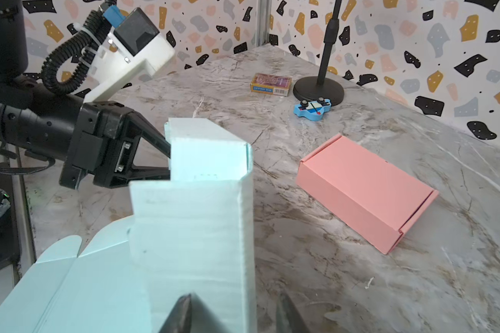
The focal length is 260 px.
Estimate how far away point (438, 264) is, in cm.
31.3
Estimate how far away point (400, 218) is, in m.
0.311
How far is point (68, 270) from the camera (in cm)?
23.0
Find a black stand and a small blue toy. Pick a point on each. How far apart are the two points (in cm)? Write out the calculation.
Black stand: pixel (317, 87), depth ≈ 59.0 cm
Small blue toy: pixel (310, 109), depth ≈ 52.7 cm
Offset in the image plane ≈ 6.9 cm
Depth offset = 59.0 − 52.7 = 6.3 cm
Total distance = √(offset in the image plane² + depth offset²) = √(6.9² + 6.3²) = 9.3 cm
